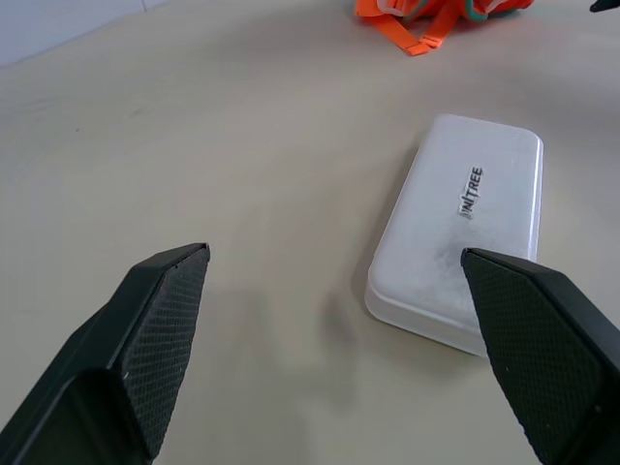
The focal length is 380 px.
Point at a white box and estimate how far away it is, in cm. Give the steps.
Location: (470, 194)
Edges: (397, 202), (535, 258)
Size in the image = sqrt((535 - 397)**2 + (258 - 202)**2) = 149 px
Real size ~ 7.0 cm
Depth = focal length * real size / size in the image = 380 * 7.0 / 149 = 17.9 cm
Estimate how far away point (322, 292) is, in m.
0.201
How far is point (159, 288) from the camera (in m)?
0.070
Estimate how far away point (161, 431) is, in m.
0.070
